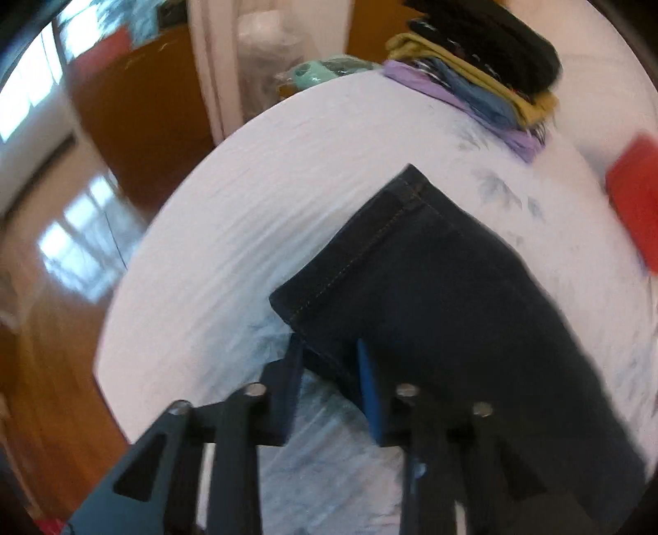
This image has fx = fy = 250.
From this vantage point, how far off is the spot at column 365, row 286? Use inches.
about 5.3 inches
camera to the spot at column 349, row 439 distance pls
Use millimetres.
about 115 millimetres
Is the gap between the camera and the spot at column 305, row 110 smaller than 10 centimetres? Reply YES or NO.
NO
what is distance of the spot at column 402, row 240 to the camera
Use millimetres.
about 143 millimetres
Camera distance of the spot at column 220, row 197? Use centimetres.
about 17.0 centimetres
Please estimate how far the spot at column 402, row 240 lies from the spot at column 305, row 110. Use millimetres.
about 183 millimetres
